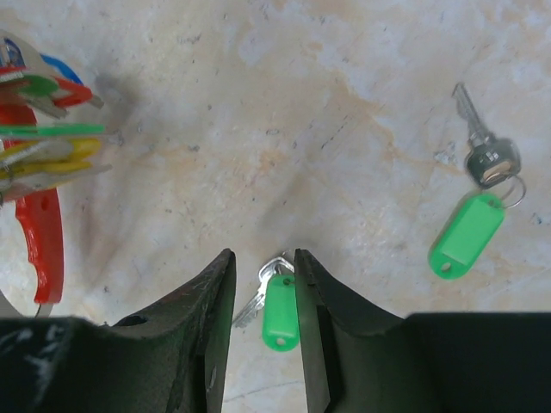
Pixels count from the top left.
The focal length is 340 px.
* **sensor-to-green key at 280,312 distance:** 18.8 centimetres.
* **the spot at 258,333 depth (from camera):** 19.7 centimetres.
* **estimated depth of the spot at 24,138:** 11.3 centimetres.
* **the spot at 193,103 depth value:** 17.4 centimetres.
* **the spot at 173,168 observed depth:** 18.2 centimetres.
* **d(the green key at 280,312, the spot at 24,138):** 14.1 centimetres.
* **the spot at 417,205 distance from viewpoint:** 17.4 centimetres.
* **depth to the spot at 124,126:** 18.0 centimetres.
